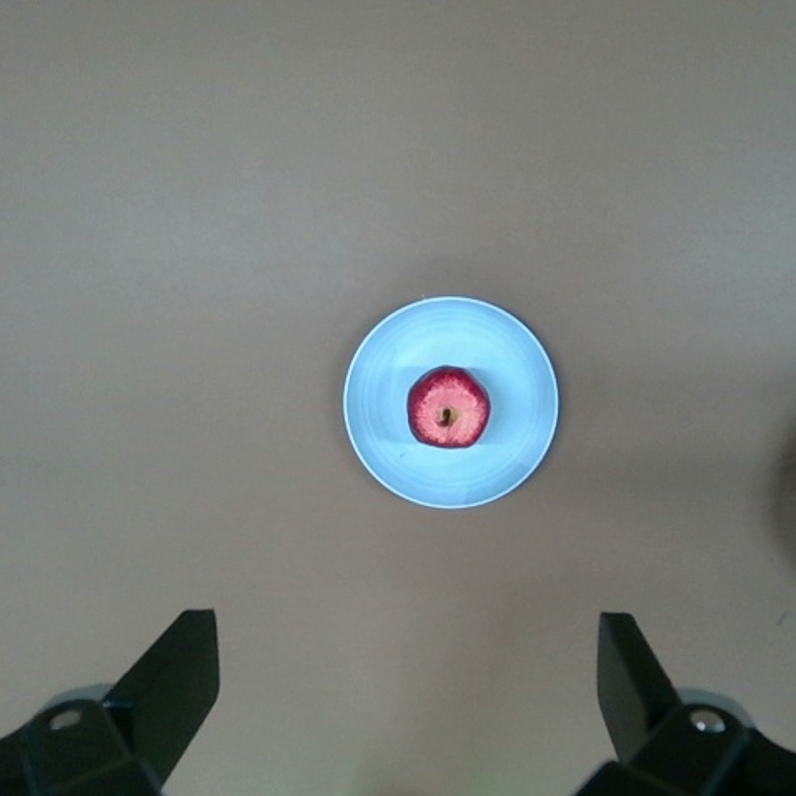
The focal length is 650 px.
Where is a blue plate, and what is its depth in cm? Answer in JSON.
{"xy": [440, 332], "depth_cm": 61.0}
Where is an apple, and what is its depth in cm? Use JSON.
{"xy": [448, 403], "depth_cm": 53.9}
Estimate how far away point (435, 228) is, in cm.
60.0
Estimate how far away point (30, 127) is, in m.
0.591
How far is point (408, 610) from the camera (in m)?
0.664
